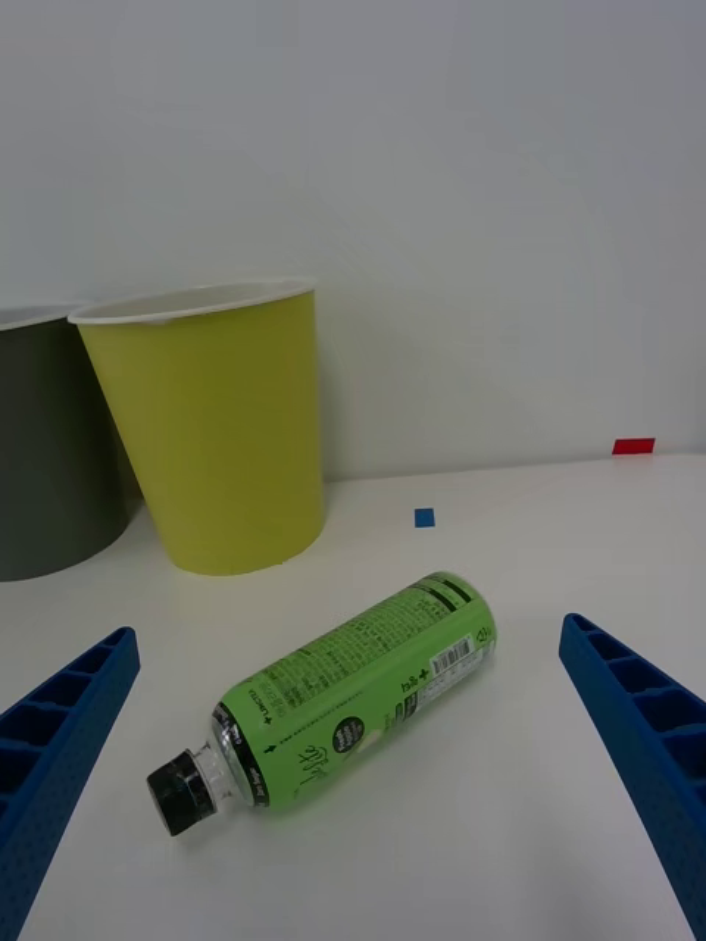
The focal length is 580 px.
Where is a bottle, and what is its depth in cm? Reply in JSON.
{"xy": [280, 732], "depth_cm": 27.8}
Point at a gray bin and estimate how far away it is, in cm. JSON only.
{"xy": [59, 481], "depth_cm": 51.6}
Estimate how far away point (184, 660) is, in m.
0.416
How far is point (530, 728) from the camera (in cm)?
33.0
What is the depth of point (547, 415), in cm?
63.7
